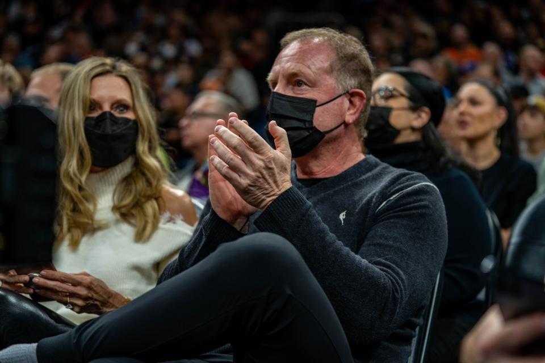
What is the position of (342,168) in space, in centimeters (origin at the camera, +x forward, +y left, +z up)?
(518, -24, 5)

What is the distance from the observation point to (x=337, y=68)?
5227mm

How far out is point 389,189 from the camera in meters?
4.76

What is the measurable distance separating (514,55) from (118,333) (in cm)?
1638

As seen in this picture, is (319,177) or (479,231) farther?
(479,231)

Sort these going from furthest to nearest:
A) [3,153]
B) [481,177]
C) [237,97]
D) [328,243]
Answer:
[237,97]
[481,177]
[328,243]
[3,153]

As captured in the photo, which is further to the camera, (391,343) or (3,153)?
(391,343)

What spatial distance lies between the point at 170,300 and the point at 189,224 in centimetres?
219

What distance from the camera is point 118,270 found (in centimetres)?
550

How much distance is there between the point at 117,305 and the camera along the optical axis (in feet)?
16.9

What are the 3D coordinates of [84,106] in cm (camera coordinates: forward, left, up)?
(584, 74, 30)

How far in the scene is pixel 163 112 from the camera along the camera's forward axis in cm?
1633

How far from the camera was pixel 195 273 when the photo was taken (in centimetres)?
365

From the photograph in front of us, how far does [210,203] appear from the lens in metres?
5.18

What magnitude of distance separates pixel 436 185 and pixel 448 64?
30.5 feet

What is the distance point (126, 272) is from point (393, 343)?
1.39 m

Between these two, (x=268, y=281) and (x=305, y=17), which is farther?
(x=305, y=17)

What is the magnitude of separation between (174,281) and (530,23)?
18.3 meters

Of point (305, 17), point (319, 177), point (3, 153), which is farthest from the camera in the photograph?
point (305, 17)

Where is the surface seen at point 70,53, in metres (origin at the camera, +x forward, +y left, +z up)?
(19.50, 2.66, 1.69)

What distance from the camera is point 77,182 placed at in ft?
18.8

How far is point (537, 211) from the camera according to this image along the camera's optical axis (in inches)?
119

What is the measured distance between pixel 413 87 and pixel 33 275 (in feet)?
9.09
